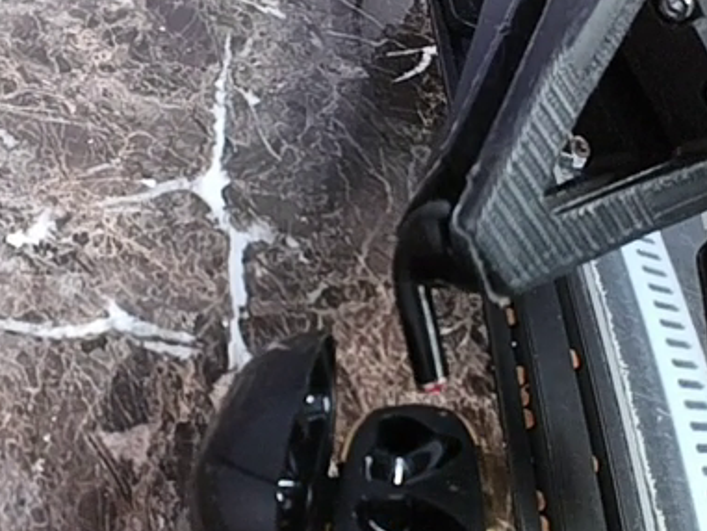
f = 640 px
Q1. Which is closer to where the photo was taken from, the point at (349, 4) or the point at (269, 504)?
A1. The point at (269, 504) is closer to the camera.

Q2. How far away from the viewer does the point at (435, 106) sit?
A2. The camera is 32.0 centimeters from the point at (435, 106).

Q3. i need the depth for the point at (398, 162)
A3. I'd say 28.3 centimeters.

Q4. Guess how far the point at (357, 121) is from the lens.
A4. I'd estimate 28.9 centimeters.

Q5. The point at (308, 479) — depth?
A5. Estimated at 8.5 centimeters.

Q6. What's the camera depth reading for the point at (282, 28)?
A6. The point at (282, 28) sits about 31.4 centimeters away.

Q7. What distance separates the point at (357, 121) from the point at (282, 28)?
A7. Approximately 7.2 centimeters.

